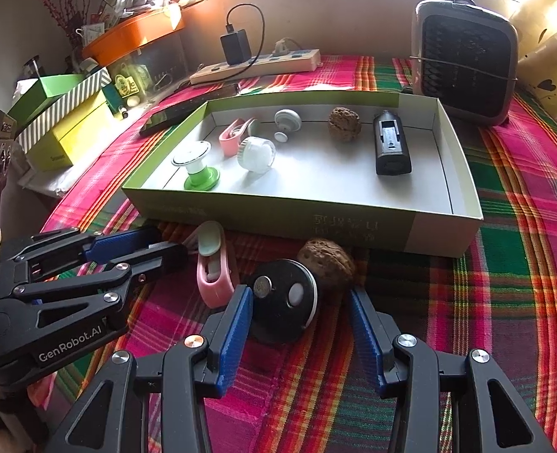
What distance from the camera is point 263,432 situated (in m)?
0.09

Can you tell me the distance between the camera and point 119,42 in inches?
14.70

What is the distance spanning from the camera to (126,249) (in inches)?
6.13

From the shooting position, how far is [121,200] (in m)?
0.24

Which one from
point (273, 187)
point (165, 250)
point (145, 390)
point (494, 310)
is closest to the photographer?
point (145, 390)

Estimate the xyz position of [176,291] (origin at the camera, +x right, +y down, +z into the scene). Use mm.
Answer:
(-65, 41, 151)

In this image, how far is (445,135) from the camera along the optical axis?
0.16 meters

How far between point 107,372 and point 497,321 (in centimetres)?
17.4

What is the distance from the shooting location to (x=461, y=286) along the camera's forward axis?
112 mm

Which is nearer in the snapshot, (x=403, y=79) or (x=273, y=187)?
(x=273, y=187)

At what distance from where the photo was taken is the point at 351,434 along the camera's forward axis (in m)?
0.08

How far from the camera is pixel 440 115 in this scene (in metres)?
0.17

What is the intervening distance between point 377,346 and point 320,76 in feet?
1.28

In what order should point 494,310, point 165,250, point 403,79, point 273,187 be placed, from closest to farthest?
point 494,310 < point 165,250 < point 273,187 < point 403,79

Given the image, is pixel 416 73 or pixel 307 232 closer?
pixel 307 232

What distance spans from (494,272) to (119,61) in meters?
0.75

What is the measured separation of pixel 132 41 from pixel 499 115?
647 millimetres

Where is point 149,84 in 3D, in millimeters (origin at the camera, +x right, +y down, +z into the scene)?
(-316, -338, 494)

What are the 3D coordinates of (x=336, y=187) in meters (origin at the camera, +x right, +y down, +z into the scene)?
(0.041, -0.028, 0.177)

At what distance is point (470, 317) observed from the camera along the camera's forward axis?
0.10 meters

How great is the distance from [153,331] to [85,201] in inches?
9.27

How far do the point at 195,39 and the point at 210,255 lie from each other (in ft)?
2.17

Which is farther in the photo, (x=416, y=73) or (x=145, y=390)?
(x=416, y=73)
